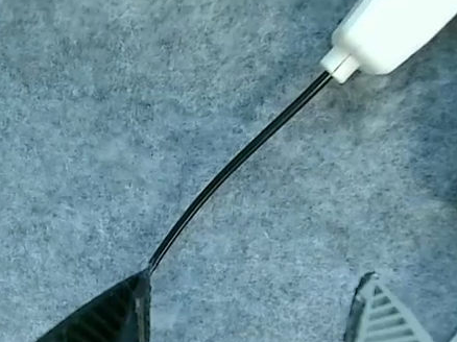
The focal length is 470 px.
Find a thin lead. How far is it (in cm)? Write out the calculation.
Position in the image: (237, 164)
Edges: (148, 263), (324, 72)
Size in pixels = sqrt((324 - 148)^2 + (263 - 72)^2) = 260 px
True size: about 9.4 cm
Depth = focal length * true size / size in pixels = 470 * 9.4 / 260 = 17.0 cm
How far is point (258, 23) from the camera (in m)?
0.167
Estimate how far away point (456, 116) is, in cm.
15.5
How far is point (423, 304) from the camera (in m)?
0.168
